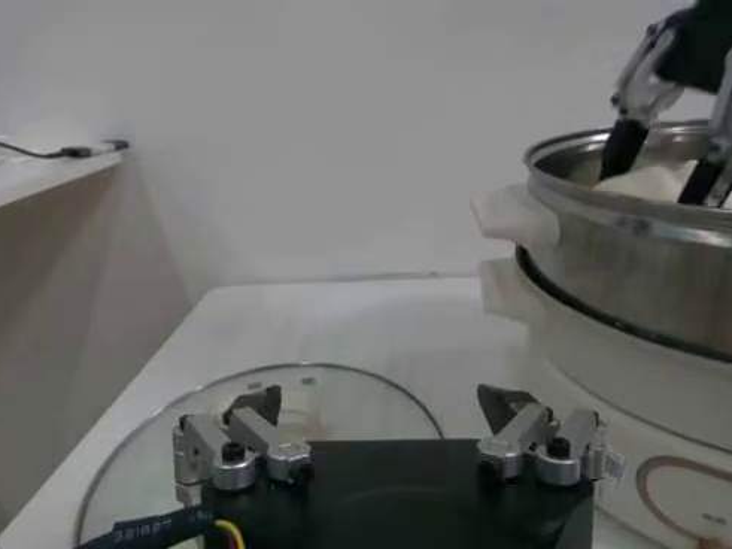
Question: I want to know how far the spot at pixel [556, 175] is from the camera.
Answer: Roughly 0.384 meters

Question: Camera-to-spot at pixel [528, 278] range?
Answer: Roughly 0.329 meters

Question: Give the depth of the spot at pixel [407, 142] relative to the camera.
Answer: Roughly 0.636 meters

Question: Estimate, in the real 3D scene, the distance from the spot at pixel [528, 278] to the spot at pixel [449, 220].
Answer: Roughly 0.350 meters

